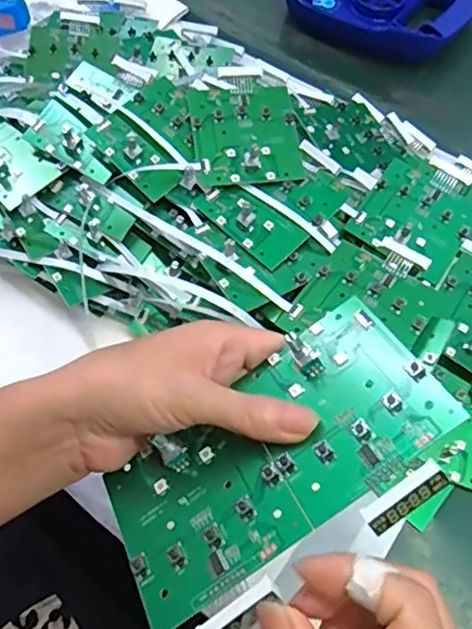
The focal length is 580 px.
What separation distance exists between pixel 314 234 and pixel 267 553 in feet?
0.736

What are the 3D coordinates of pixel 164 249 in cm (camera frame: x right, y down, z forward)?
(-5.2, -4.7, 42.1)

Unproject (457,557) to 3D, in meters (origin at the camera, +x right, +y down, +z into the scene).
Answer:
(0.135, 0.148, 0.369)

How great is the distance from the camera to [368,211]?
0.427 meters

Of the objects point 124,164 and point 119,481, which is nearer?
point 119,481

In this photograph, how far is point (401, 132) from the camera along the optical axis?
0.497m

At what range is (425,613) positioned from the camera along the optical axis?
0.196 metres

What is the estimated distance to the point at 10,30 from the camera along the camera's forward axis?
21.38 inches

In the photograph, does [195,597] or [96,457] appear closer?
[195,597]

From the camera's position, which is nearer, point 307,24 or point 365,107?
point 365,107

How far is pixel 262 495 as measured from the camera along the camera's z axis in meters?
0.250

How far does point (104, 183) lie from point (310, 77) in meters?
0.265

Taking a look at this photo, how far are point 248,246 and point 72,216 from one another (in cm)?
13.5

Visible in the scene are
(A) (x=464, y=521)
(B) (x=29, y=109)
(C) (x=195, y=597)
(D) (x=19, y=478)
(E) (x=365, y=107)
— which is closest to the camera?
(C) (x=195, y=597)

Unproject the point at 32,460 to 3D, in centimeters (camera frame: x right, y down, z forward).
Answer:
(-9.1, 6.5, 26.3)

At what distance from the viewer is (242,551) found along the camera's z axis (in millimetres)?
240

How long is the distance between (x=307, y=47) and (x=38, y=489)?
494 millimetres

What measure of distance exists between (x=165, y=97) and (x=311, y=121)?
4.81 inches

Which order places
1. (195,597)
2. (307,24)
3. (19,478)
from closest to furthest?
1. (195,597)
2. (19,478)
3. (307,24)

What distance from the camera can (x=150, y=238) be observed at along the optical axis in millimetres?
416

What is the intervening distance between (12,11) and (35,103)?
0.513 feet

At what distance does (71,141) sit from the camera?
0.416 meters

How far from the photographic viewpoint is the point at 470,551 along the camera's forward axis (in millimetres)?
371
